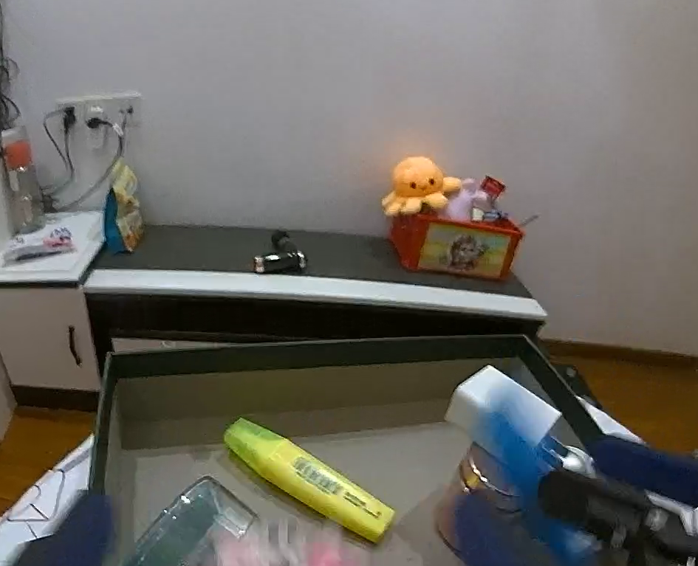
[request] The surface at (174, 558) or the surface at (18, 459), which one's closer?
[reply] the surface at (174, 558)
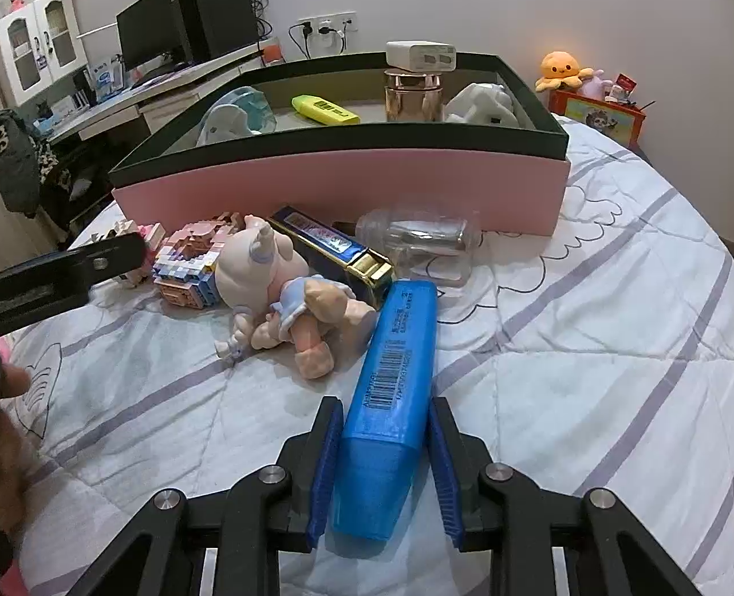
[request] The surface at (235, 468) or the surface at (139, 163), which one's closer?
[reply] the surface at (235, 468)
